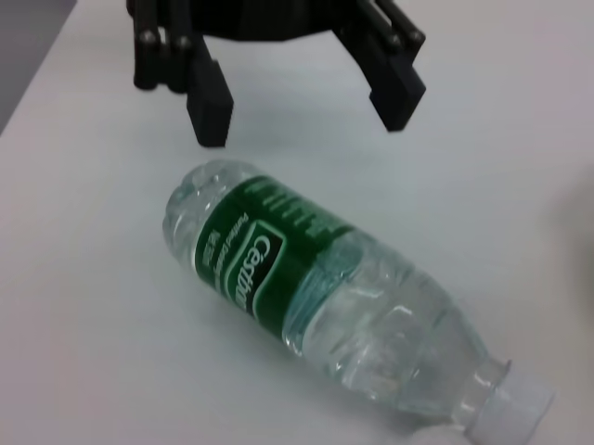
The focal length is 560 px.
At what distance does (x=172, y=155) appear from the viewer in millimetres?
365

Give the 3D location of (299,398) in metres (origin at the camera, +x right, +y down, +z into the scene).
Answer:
(-0.002, 0.075, 0.242)

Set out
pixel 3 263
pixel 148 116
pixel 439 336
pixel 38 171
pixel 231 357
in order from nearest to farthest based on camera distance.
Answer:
1. pixel 439 336
2. pixel 231 357
3. pixel 3 263
4. pixel 38 171
5. pixel 148 116

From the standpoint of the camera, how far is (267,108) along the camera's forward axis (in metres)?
0.41

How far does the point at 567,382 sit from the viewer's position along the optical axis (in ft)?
0.83

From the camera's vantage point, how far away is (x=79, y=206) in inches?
12.81

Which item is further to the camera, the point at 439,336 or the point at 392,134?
the point at 392,134

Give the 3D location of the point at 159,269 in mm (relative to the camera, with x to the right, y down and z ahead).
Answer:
(-75, 24, 292)

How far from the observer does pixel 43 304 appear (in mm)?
273

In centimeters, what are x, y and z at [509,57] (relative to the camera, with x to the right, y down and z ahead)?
(17.4, -14.1, 48.1)

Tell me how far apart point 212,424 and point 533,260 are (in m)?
0.19

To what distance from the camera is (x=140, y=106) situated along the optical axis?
40.5cm

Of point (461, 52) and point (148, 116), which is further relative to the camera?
point (461, 52)

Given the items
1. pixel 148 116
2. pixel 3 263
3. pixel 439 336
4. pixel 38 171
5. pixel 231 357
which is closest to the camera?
pixel 439 336

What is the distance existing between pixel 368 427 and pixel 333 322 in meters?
0.05

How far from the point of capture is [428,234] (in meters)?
0.32

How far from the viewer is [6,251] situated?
0.30 metres

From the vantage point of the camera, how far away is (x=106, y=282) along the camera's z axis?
0.28 meters

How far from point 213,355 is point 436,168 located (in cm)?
19.3

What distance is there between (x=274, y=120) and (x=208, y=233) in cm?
17.5

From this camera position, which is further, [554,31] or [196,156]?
[554,31]

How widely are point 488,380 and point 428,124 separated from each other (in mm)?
237

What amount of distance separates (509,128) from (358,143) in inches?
4.36
